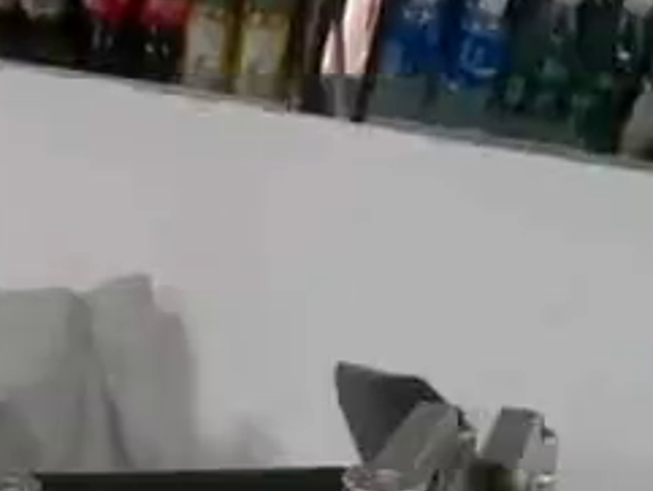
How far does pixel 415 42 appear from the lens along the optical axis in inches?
44.29

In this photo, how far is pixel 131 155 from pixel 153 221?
3.9cm

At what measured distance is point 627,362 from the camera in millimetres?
291

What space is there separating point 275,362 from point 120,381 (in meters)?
0.045

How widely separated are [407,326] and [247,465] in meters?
0.076

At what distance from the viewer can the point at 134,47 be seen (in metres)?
1.141

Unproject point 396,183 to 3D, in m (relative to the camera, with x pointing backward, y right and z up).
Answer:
(-0.342, 0.024, 0.023)

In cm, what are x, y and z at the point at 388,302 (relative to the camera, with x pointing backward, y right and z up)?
(-28.7, 1.8, -1.7)

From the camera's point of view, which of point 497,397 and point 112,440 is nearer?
point 112,440

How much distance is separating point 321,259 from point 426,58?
881 mm

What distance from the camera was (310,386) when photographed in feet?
0.828

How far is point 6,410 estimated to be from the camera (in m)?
0.220

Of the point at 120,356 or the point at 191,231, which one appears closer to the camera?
the point at 120,356

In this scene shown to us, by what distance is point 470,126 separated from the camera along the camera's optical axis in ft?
3.936

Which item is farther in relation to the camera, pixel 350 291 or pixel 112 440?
pixel 350 291

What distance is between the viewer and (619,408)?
0.275 meters

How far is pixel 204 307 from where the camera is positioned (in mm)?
267

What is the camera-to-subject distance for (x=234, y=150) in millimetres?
336

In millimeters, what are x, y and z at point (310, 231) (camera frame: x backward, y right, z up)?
(-308, -7, 5)

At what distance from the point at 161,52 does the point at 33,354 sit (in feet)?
3.149
